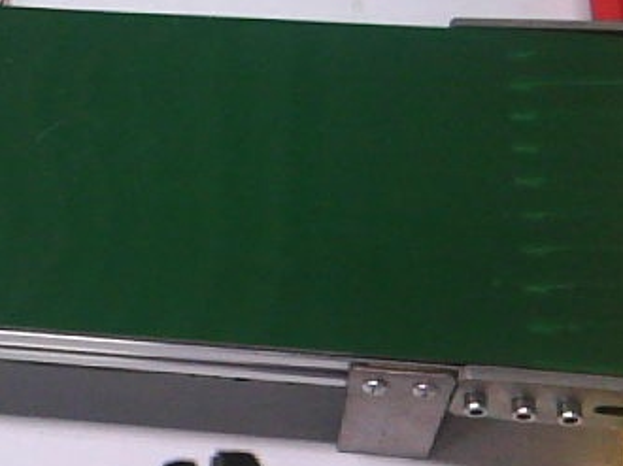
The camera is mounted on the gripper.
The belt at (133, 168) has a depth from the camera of 33 cm.
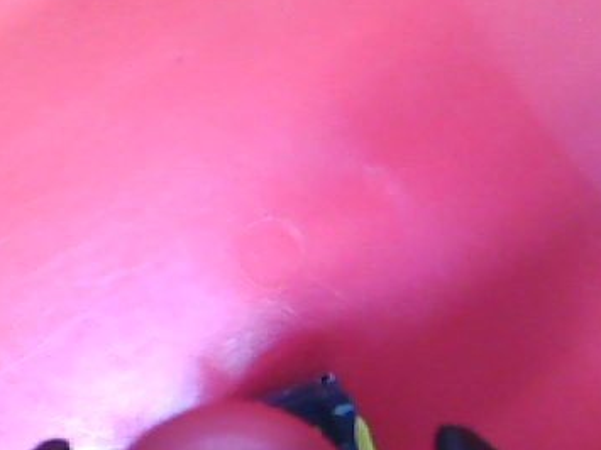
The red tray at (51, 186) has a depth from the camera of 19 cm.
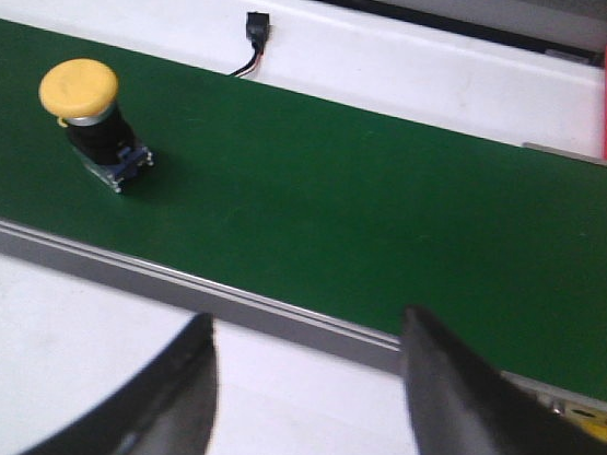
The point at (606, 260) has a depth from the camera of 31 cm.
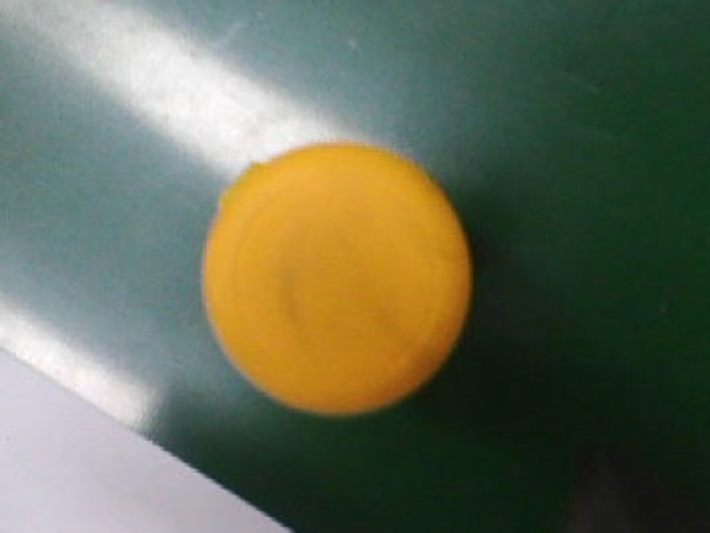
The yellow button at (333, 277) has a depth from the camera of 15 cm.
